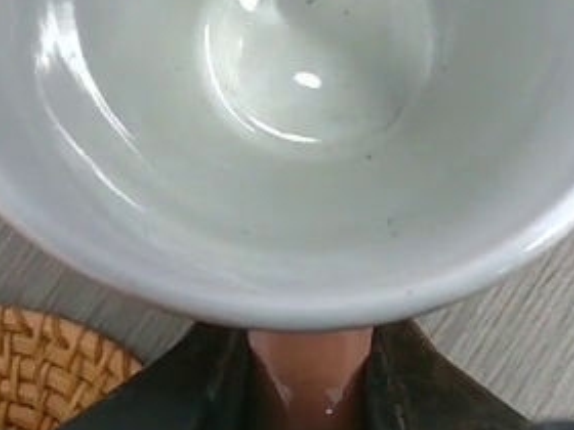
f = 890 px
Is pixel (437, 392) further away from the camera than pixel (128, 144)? No
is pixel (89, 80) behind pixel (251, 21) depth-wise No
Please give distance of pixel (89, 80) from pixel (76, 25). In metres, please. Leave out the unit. 0.007
